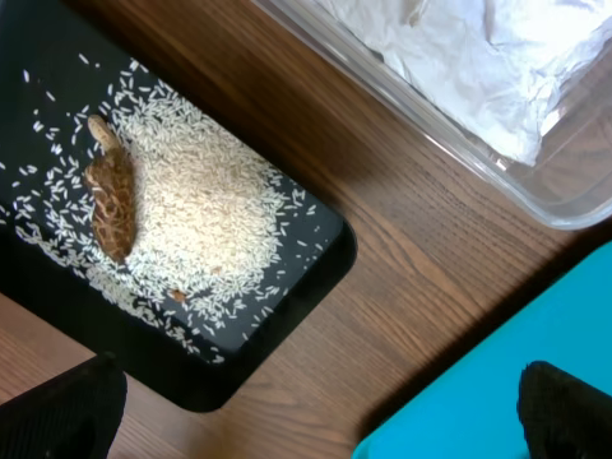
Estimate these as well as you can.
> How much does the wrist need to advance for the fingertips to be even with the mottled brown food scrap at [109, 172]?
About 0.170 meters.
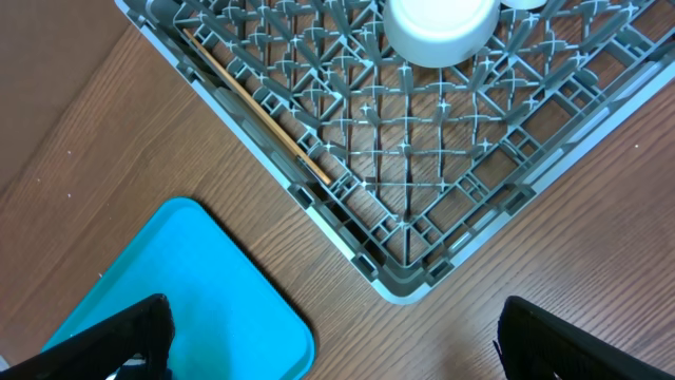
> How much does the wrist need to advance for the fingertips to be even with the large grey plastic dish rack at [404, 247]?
About 0.264 meters.
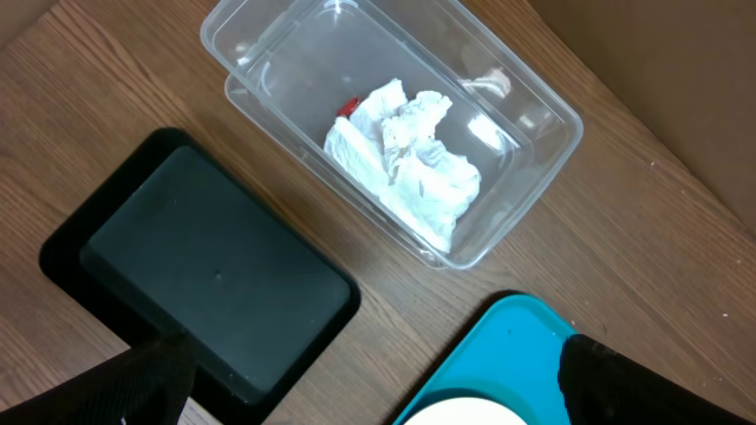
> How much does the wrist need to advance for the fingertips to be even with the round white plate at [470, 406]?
About 0.213 meters.
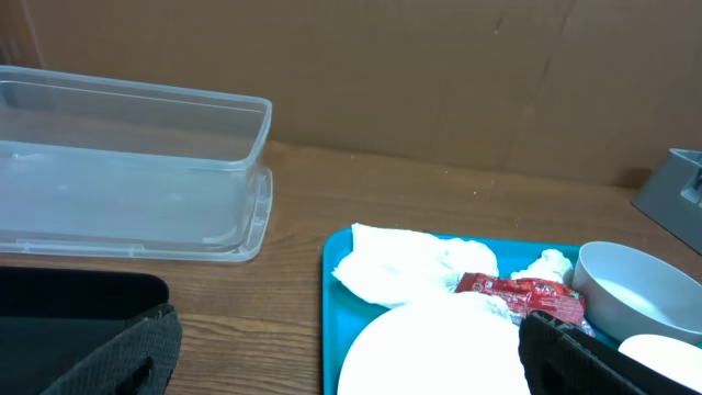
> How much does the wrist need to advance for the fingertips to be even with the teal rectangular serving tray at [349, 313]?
About 0.160 meters.
